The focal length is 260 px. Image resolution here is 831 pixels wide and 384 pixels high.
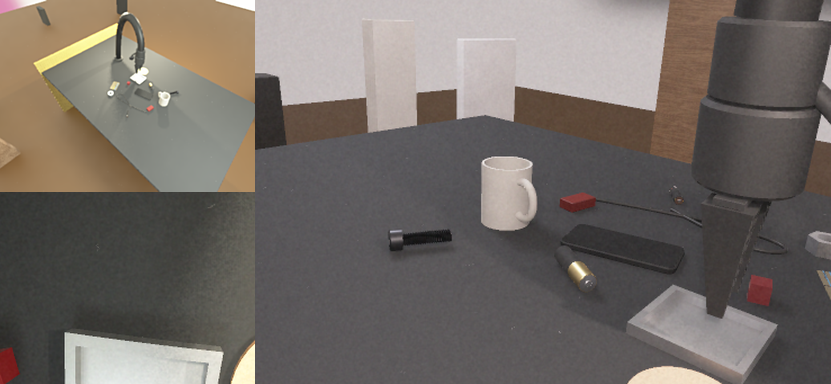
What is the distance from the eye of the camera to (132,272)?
15.3 cm

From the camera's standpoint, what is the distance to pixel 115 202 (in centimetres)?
15.3

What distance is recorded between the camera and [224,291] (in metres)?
0.143

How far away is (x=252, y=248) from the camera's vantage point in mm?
138

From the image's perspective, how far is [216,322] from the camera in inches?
5.70

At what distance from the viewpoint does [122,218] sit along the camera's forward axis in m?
0.153

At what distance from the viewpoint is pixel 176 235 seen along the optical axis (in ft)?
0.483

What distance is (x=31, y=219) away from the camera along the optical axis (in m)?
0.165
